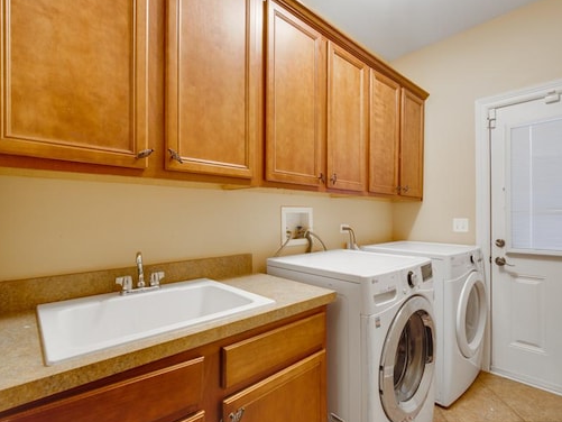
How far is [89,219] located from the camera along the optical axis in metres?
1.25

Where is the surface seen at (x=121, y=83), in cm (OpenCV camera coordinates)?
(-52, -42, 102)

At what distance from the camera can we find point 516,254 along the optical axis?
6.65 ft

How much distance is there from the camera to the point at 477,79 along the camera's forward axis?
223 cm

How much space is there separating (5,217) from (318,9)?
220cm

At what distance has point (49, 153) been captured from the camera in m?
0.90

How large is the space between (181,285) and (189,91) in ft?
2.71

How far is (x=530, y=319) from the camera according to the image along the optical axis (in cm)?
197

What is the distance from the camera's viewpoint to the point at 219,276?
5.13 ft

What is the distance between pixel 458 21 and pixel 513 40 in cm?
42

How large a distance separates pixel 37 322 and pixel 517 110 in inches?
115

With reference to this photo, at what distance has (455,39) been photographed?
233cm

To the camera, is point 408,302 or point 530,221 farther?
point 530,221

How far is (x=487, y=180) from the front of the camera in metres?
2.16

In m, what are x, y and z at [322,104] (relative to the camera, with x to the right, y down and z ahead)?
(0.24, -0.60, 1.65)

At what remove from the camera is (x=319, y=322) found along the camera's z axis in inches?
46.6

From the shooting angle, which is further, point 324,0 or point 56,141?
point 324,0

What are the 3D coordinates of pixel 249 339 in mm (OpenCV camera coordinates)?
(-97, 417, 968)

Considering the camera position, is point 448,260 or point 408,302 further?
point 448,260

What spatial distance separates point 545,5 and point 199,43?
2.41 m

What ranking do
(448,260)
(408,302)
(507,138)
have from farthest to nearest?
(507,138) → (448,260) → (408,302)

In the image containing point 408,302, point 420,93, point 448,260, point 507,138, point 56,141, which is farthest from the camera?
point 420,93

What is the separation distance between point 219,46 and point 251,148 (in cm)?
43
